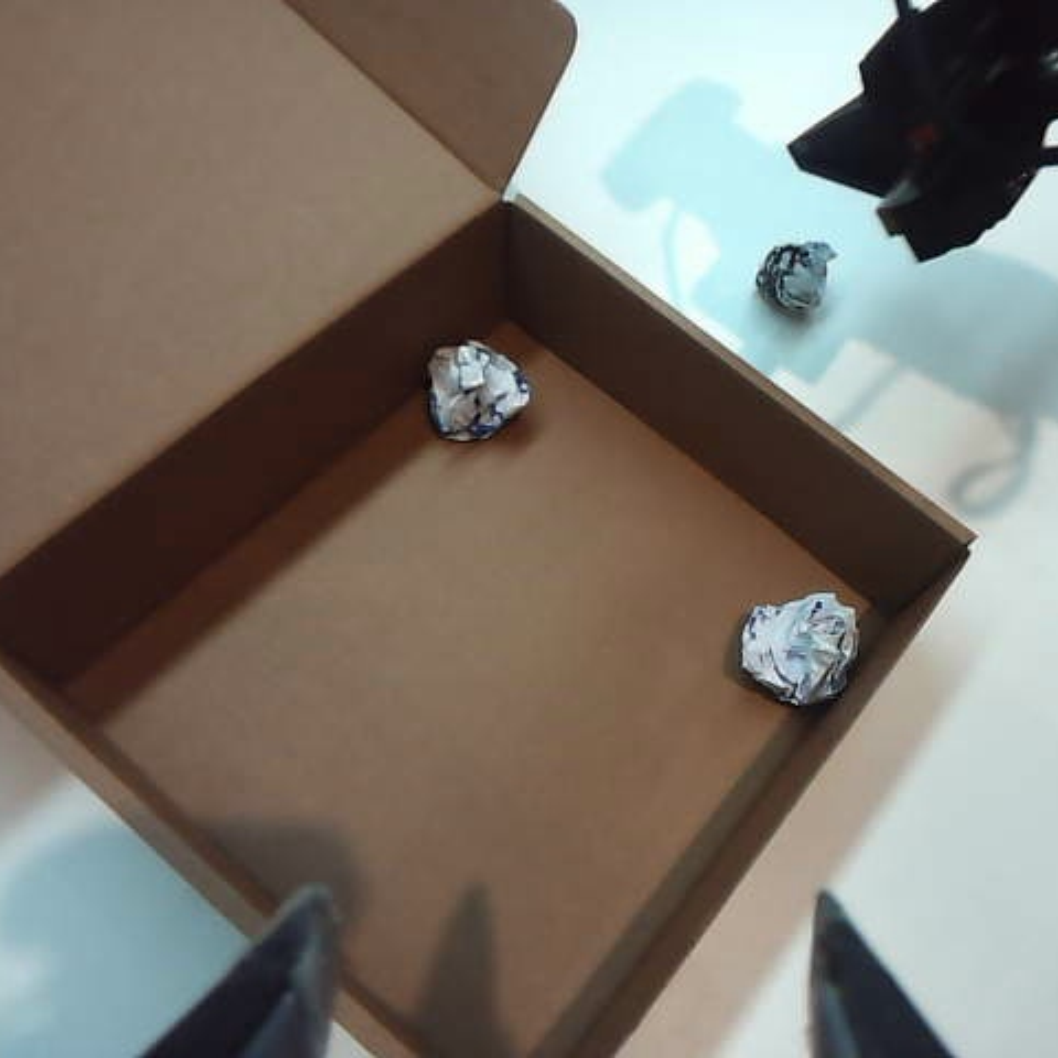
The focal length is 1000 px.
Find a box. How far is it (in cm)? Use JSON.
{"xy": [364, 655], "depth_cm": 31.5}
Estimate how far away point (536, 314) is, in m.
0.364
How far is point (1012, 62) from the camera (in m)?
0.267
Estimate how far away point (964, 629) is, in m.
0.358
